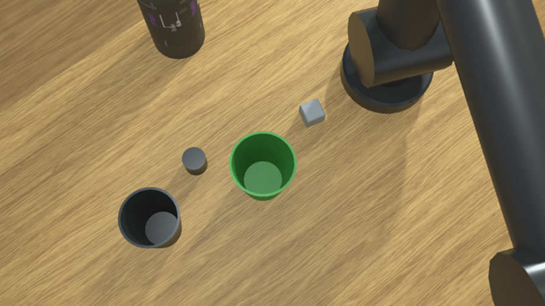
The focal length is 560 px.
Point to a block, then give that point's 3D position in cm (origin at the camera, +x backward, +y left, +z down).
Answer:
[311,113], at (-76.7, -5.3, -5.4)

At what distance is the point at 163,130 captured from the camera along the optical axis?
2.575ft

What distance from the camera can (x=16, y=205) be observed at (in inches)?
29.64

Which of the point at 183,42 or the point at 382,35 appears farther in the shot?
the point at 183,42

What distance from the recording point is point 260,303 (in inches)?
28.46

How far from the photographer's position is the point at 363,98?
2.523 ft

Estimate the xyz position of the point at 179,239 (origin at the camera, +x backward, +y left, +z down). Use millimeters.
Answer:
(-744, 122, 114)

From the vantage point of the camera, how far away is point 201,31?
0.789 metres

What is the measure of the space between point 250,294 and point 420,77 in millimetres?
372

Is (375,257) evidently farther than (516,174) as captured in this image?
Yes

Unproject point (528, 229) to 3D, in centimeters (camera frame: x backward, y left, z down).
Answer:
(-45.5, -20.6, 6.2)

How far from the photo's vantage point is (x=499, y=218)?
0.758 metres

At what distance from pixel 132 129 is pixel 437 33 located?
42.0 centimetres

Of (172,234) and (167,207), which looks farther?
(167,207)

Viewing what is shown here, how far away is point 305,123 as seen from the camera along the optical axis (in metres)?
0.781

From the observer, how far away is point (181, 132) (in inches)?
30.90

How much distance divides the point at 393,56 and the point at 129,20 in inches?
40.76

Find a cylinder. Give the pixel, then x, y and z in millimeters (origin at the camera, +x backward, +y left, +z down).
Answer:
(194, 161), at (-741, 102, 11)

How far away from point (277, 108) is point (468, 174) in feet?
0.910

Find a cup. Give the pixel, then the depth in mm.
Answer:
(150, 218), 747 mm
